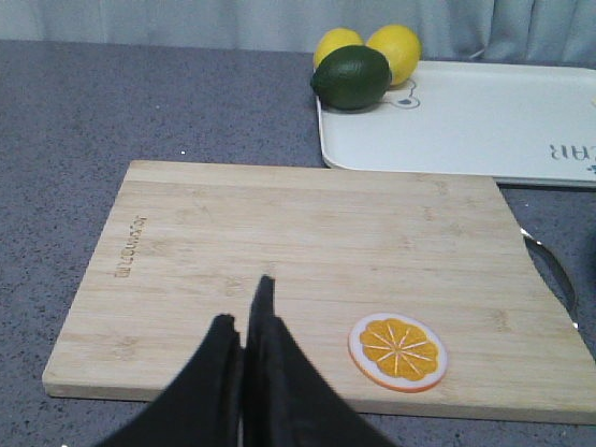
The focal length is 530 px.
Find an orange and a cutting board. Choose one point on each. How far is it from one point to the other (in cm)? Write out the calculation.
Orange: pixel (394, 348), depth ≈ 32.3 cm
Cutting board: pixel (355, 244), depth ≈ 40.6 cm
Difference across the image ≈ 6.3 cm
Depth difference = 40.6 − 32.3 = 8.3 cm
Straight-line distance = √(difference across the image² + depth difference²) = √(6.3² + 8.3²) = 10.4 cm
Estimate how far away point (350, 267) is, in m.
0.39
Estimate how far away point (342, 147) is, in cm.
54.9
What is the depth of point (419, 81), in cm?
68.3
